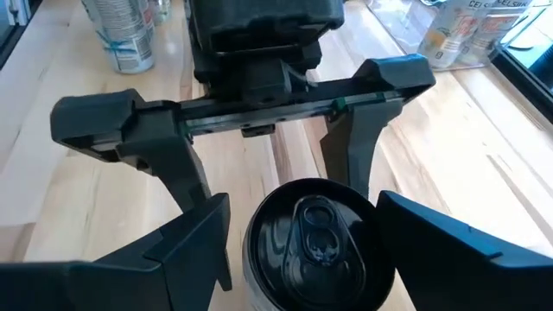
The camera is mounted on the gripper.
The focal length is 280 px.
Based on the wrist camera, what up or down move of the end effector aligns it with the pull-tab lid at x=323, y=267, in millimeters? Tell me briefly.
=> Should be 17 millimetres down.
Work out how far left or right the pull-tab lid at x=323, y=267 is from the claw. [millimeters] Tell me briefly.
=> Probably 4 millimetres right.
